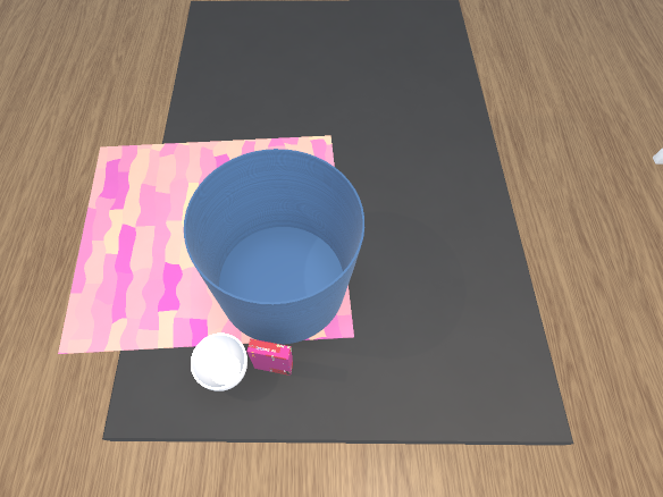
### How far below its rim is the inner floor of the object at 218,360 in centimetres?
About 4.3 centimeters

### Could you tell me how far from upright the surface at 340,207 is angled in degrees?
About 2 deg

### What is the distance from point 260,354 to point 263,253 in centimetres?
About 18.2 centimeters

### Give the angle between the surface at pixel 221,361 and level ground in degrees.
About 1 deg

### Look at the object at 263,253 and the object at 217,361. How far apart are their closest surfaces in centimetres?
About 1.5 centimeters

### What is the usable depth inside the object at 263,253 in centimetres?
About 16.2 centimeters

